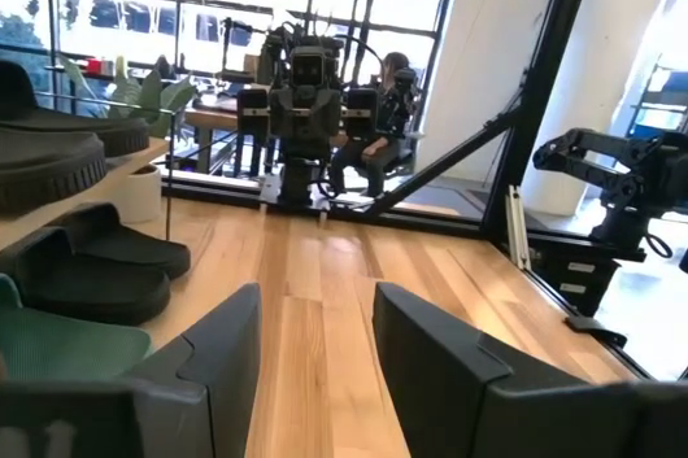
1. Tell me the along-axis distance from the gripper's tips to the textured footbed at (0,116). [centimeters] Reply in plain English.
Something like 24.7 centimetres.
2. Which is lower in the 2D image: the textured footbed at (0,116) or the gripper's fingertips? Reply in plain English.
The gripper's fingertips are lower in the 2D image.
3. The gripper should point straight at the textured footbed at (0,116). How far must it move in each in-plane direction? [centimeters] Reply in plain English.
Move 23.7 centimetres to the left and 2.6 centimetres up.
